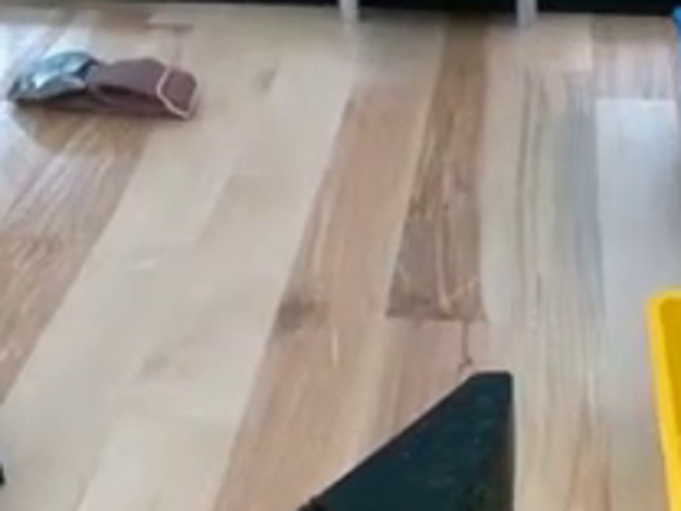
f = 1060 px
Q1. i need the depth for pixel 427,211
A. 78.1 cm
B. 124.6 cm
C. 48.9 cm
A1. C

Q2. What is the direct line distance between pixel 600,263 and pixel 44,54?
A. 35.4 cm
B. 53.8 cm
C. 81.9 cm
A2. A

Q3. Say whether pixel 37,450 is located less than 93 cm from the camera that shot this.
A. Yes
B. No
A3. A

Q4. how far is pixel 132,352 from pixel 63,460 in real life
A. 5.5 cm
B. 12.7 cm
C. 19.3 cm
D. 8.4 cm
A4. A

